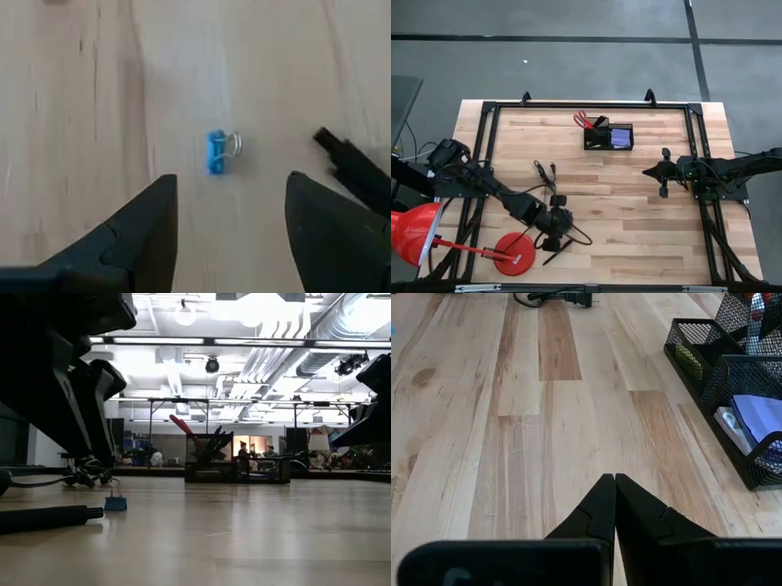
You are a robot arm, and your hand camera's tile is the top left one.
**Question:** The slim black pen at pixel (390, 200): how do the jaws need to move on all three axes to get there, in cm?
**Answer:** The fingertips need to go 5.8 centimeters right, 1.9 centimeters down and 2.7 centimeters forward.

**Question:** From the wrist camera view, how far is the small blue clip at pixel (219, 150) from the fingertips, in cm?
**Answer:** Looks like 3.9 centimeters.

